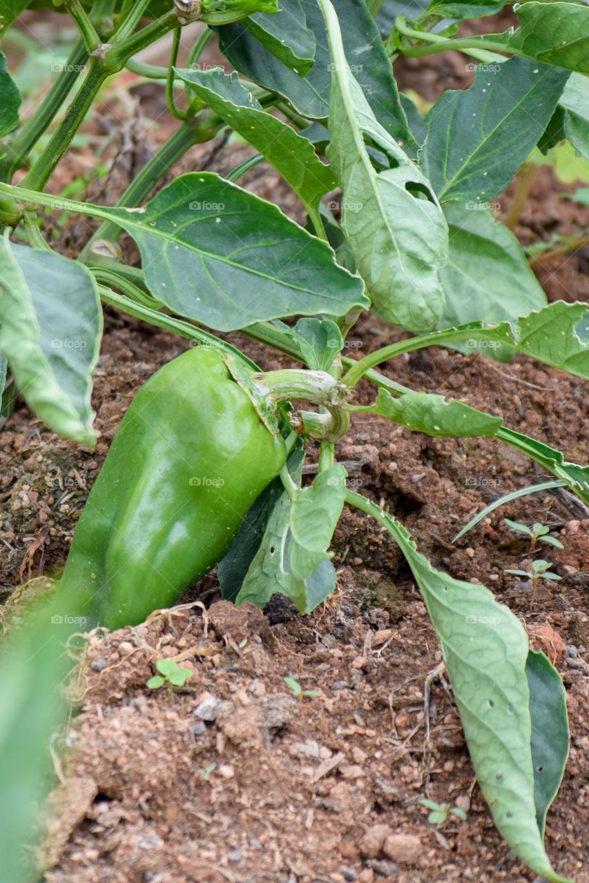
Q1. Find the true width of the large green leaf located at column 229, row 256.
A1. 4.7 cm

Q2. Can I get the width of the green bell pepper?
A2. 5.3 cm

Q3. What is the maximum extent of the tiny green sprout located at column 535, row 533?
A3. 2.5 cm

